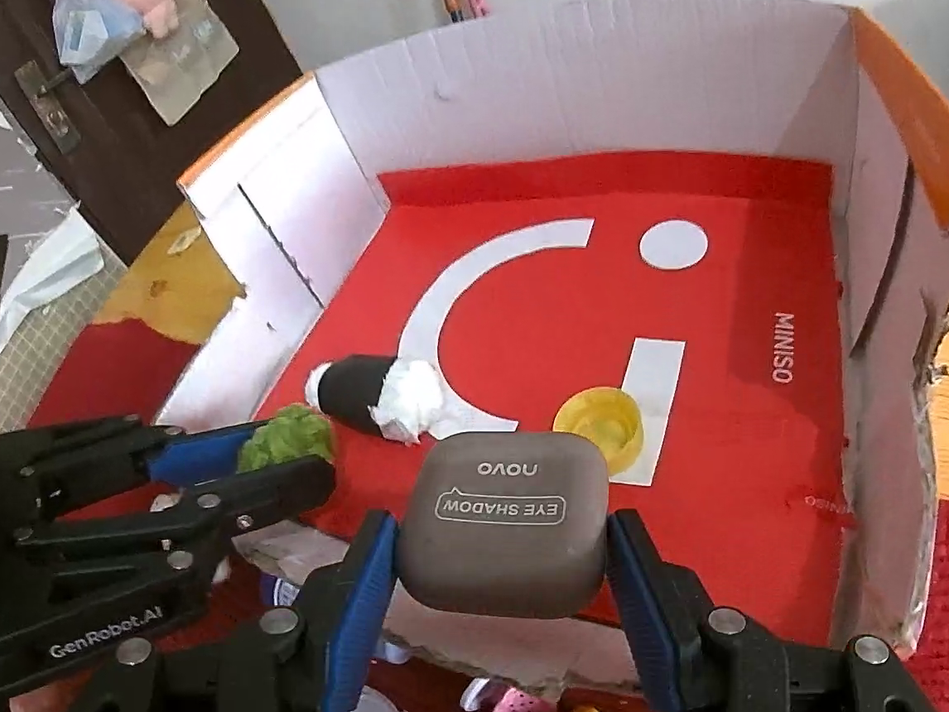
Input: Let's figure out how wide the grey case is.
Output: A gripper closing on the grey case needs an opening of about 4.5 cm.
